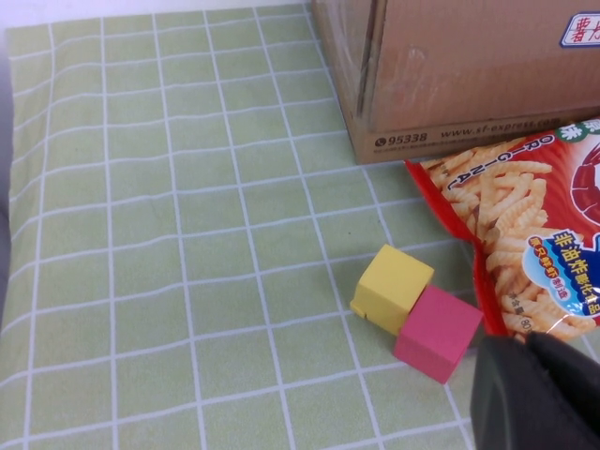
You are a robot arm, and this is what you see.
need width of the pink cube located at (438, 330)
Tell me briefly.
Best guess: 0.035 m.
Determine the physical width of the yellow cube located at (392, 283). Tell me briefly.
About 0.035 m across.
